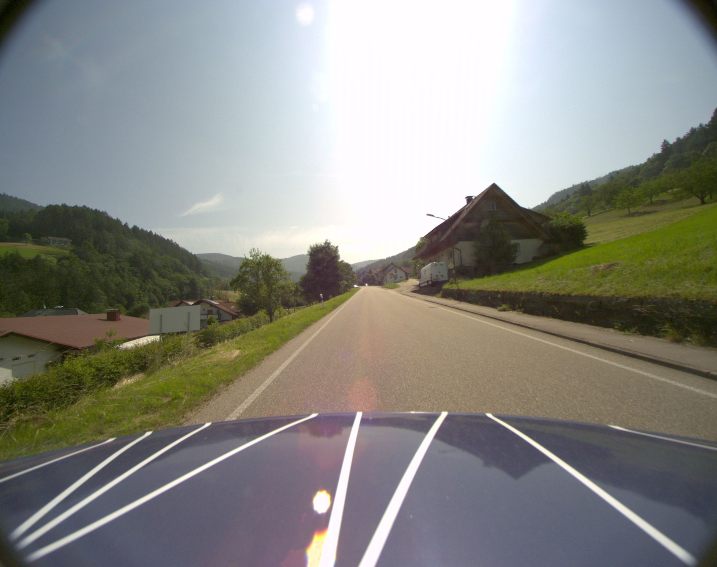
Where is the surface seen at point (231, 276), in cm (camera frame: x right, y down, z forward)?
(-1306, -101, 2571)

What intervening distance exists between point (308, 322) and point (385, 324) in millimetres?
3393

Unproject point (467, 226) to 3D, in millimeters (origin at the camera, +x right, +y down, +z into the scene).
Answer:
(13060, -7318, 30719)

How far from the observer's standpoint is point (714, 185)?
48286 mm

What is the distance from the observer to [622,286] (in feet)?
23.0

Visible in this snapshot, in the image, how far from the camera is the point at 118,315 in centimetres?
3491

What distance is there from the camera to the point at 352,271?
6166cm

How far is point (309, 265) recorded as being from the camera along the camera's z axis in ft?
149

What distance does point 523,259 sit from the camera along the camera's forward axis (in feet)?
102

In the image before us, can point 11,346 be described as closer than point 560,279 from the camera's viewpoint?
No

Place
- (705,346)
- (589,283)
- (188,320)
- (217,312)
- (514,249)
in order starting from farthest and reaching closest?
(217,312) > (514,249) > (589,283) > (188,320) > (705,346)

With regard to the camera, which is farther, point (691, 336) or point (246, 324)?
point (246, 324)

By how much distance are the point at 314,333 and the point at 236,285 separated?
19.3 meters

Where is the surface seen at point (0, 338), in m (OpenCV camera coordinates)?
(-22.99, 3.33, 16.10)

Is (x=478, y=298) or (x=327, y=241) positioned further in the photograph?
(x=327, y=241)

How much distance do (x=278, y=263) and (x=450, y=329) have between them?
867 inches

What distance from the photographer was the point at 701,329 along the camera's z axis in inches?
194

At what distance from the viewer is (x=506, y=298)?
1188 cm

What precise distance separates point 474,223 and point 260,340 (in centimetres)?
3003

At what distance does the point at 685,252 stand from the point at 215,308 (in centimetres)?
6105

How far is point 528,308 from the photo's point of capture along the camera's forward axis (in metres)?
10.3

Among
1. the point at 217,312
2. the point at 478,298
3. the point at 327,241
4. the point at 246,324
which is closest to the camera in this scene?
the point at 478,298

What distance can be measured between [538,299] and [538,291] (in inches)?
15.7
